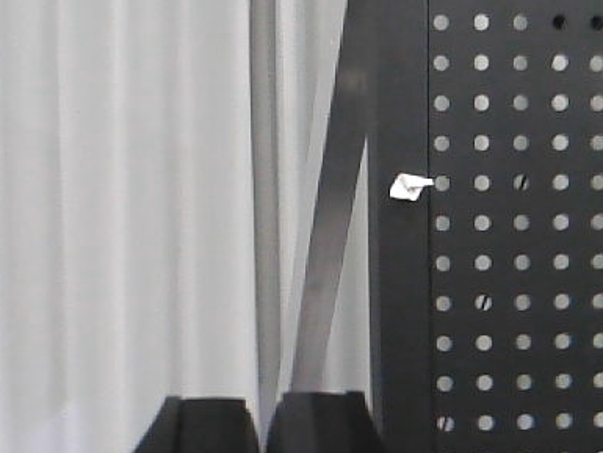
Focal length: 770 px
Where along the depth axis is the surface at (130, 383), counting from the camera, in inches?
Roughly 38.1 inches from the viewpoint.
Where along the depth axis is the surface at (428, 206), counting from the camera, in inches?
Roughly 12.6 inches from the viewpoint.
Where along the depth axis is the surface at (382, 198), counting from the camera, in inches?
Roughly 12.6 inches from the viewpoint.
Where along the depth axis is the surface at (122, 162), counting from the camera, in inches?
Roughly 38.6 inches from the viewpoint.
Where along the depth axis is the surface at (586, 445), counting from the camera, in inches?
Roughly 12.8 inches from the viewpoint.
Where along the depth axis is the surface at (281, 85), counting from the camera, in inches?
Roughly 34.9 inches from the viewpoint.
